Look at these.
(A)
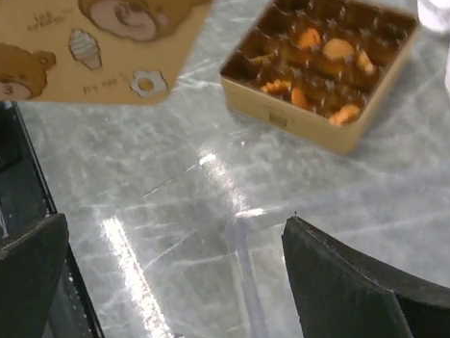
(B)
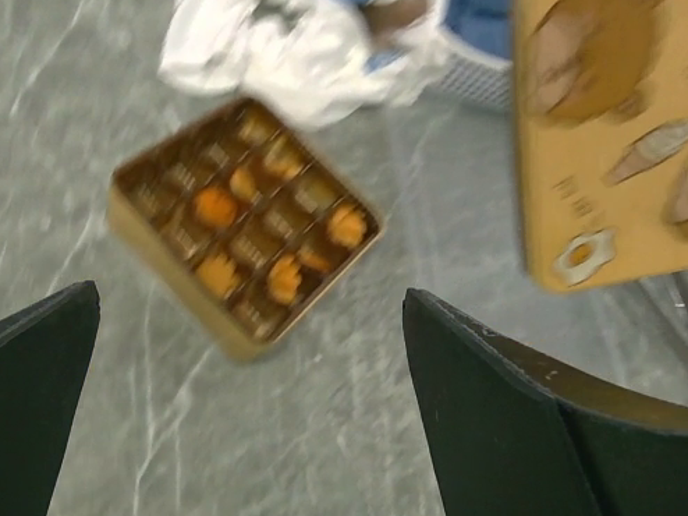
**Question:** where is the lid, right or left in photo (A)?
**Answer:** left

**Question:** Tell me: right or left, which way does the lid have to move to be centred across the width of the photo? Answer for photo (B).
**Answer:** left

